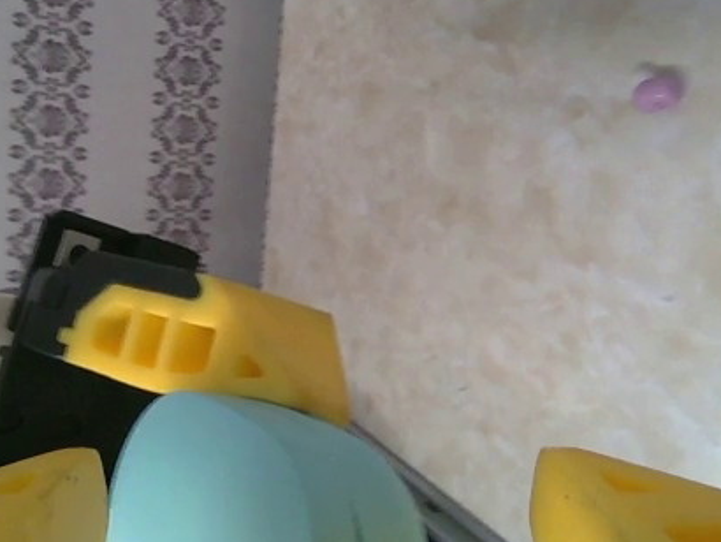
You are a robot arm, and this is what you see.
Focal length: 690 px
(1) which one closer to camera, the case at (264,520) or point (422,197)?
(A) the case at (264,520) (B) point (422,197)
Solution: A
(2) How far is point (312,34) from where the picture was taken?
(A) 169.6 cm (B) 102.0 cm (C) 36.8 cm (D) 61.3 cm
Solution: D
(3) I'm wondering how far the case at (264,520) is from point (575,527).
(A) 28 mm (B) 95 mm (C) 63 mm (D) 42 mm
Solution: D
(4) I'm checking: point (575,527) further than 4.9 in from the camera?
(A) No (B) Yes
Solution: A
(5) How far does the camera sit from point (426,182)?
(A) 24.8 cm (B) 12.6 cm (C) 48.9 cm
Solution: C
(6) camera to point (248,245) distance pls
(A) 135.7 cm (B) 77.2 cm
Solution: B
